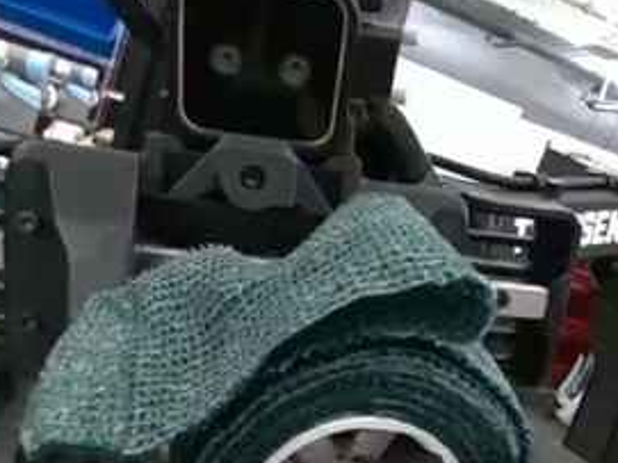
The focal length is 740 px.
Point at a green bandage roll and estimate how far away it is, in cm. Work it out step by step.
Pixel: (240, 368)
Edge pixels: (41, 378), (523, 419)
Apparent size = sqrt((523 - 41)^2 + (419 - 378)^2) = 484 px
Real size: about 6.4 cm
Distance from the camera = focal length * real size / apparent size = 740 * 6.4 / 484 = 9.8 cm
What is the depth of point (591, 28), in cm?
477.4
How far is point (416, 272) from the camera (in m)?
0.09
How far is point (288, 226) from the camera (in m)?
0.20
